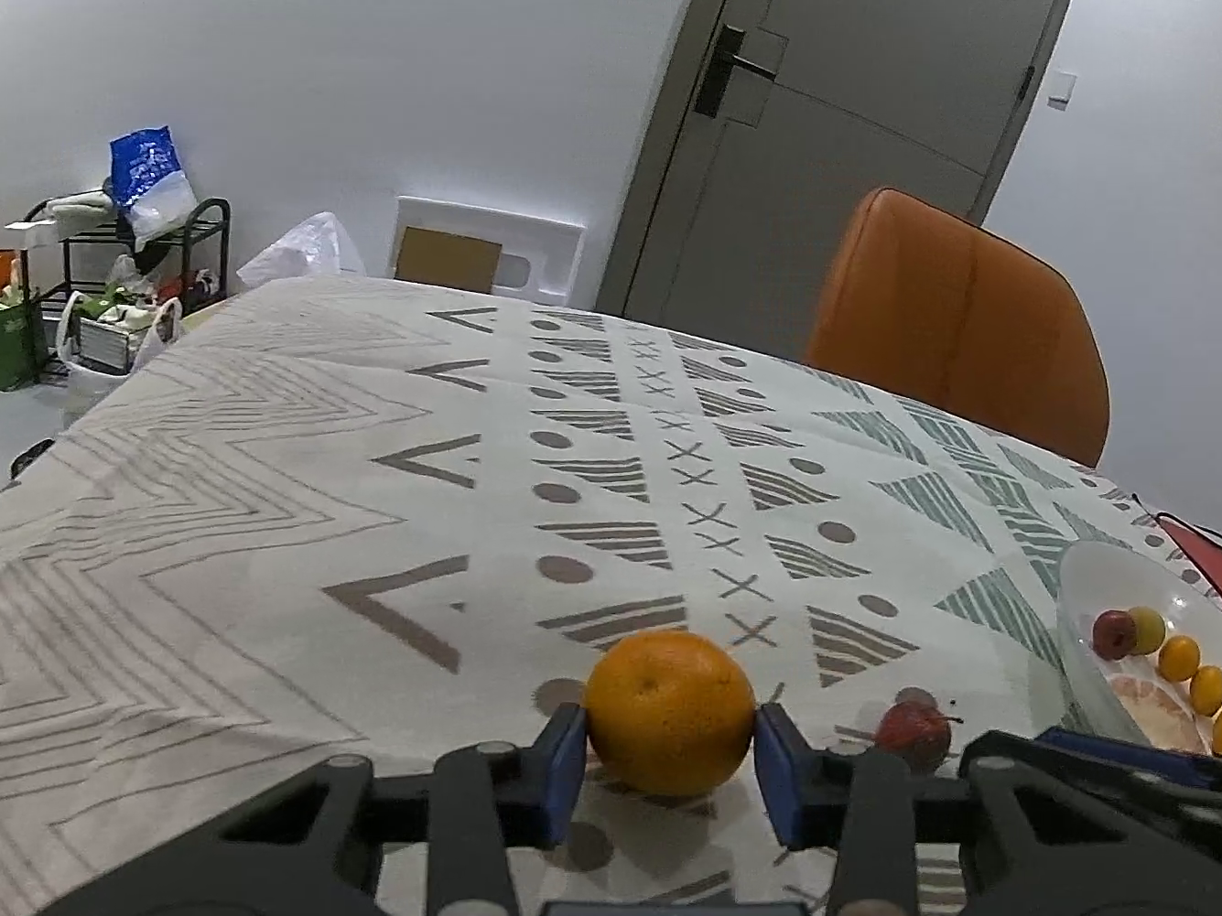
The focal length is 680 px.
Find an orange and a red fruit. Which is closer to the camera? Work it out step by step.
Orange: pixel (668, 705), depth ≈ 14.0 cm
Red fruit: pixel (1116, 630), depth ≈ 27.6 cm
Depths: 14.0 < 27.6
Closer to the camera: orange
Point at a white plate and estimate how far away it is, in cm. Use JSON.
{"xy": [1105, 576], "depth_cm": 30.0}
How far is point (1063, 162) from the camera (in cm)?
118.4
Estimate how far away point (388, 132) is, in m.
1.235
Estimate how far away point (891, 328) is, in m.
0.663
